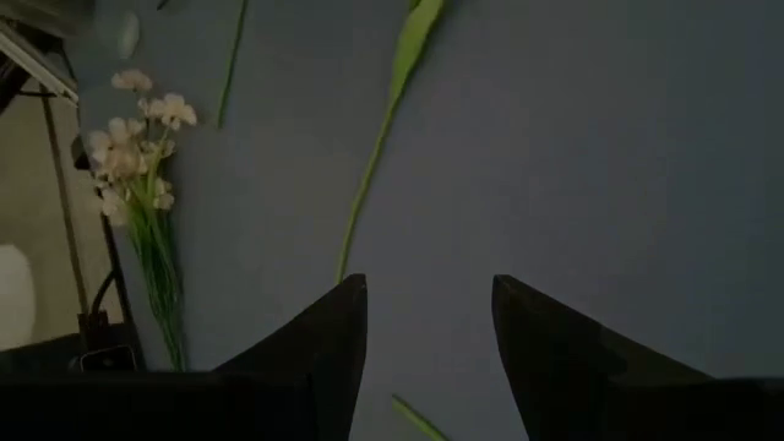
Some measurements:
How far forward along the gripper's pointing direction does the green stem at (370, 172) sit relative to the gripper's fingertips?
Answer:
The gripper's remaining advance to be level with the green stem at (370, 172) is 6.9in.
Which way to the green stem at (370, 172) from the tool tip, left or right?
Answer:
With the gripper as reference, the green stem at (370, 172) sits to the left.
